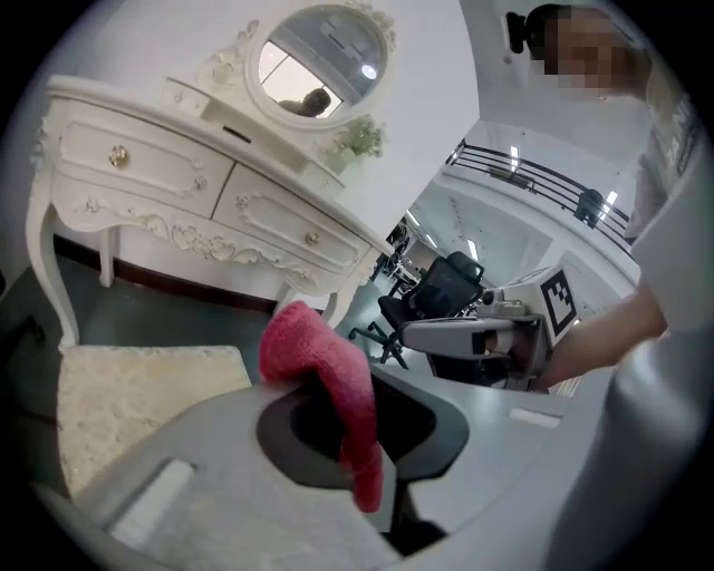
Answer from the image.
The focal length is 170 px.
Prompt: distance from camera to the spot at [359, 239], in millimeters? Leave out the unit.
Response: 448

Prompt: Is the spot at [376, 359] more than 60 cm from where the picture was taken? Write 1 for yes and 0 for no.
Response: 1

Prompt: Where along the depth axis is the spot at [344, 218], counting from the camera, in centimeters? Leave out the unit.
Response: 37.6

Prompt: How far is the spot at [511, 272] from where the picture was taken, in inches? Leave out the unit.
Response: 147.5

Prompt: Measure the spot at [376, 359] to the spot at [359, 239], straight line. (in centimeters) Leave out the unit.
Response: 117.3

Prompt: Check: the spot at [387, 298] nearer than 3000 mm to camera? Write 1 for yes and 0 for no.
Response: 1

